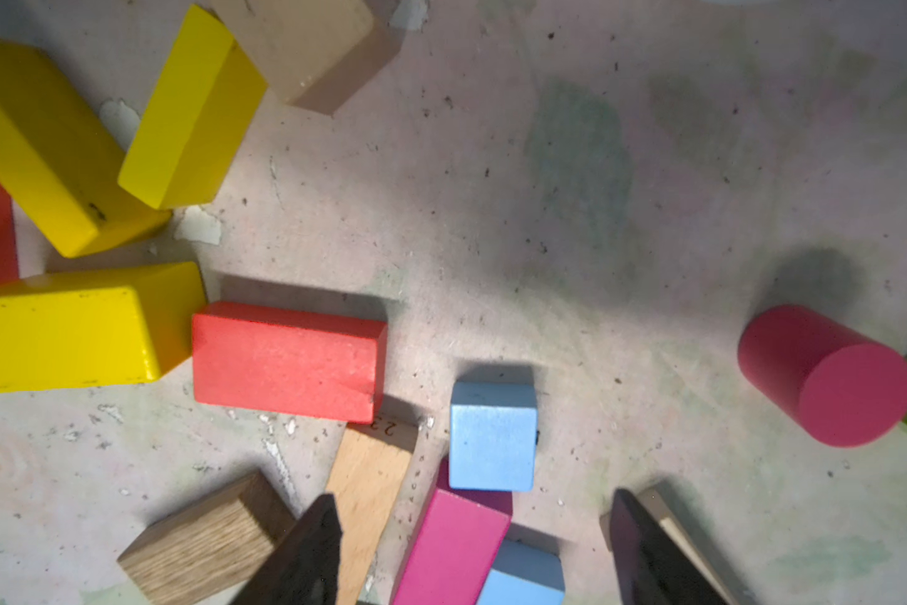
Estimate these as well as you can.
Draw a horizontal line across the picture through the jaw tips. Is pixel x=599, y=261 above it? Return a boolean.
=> true
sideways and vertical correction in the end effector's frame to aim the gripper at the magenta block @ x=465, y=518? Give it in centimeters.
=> 0.1 cm left; 4.9 cm down
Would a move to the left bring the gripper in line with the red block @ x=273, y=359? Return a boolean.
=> true
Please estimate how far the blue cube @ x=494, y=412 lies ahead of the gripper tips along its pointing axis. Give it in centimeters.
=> 4.0 cm
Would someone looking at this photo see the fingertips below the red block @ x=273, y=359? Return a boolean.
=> true
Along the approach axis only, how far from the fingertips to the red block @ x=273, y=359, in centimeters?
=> 4.5 cm
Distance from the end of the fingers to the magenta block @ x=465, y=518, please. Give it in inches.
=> 2.3 in
